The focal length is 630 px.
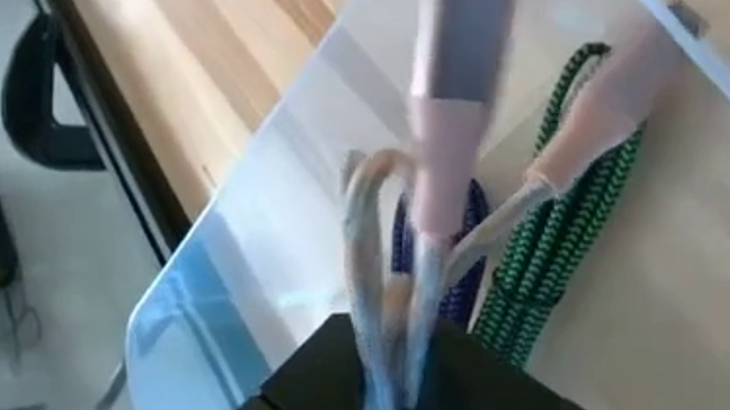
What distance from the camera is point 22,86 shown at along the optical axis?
1.333 ft

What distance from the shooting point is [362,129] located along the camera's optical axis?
0.240 metres

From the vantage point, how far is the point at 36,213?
2930 millimetres

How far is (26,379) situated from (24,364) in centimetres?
11.4

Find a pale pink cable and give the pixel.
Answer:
[447,96]

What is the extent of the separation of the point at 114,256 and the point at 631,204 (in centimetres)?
242.3

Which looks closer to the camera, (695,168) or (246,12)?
(695,168)

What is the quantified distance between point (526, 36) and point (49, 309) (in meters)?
3.102

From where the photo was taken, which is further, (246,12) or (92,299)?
(92,299)

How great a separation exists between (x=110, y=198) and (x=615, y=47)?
7.960ft

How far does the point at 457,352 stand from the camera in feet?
0.285

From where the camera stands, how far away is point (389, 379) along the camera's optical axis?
89 millimetres

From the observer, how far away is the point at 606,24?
179 millimetres

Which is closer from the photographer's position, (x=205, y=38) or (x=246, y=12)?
(x=246, y=12)

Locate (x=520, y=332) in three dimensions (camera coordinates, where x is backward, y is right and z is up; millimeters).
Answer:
(-184, 45, -38)

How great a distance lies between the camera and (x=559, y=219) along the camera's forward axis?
0.571 ft

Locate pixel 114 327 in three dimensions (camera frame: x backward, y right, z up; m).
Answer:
(-2.379, -0.969, -0.472)

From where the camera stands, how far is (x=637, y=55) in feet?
0.549
